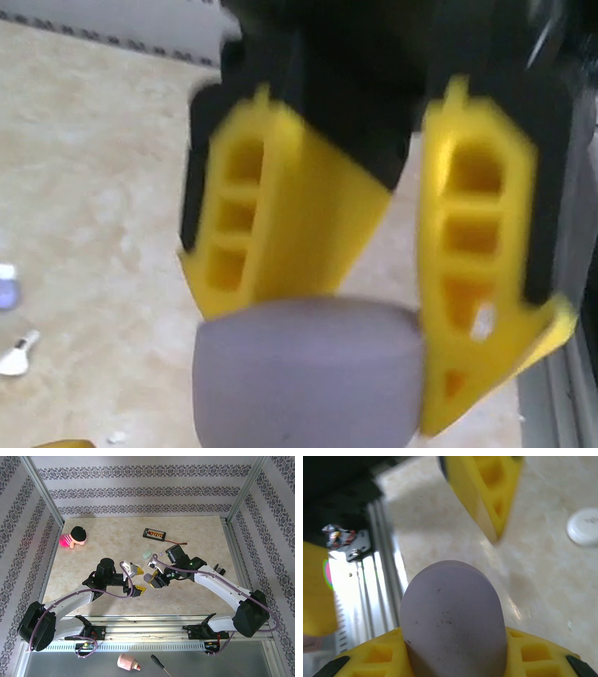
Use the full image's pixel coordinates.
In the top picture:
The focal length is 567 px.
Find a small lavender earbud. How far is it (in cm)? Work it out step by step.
Position in the image: (5, 288)
Edge pixels: (4, 264), (4, 309)
Span in the image = 309 - 264 = 45 px
Real span: about 2.7 cm
Depth = focal length * real span / span in the image = 567 * 2.7 / 45 = 34.0 cm
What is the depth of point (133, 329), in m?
0.338
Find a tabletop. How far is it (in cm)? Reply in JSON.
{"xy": [86, 136], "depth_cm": 47.8}
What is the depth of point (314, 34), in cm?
11.7
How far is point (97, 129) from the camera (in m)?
0.489
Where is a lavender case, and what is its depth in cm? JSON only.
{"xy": [311, 401], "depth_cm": 8.4}
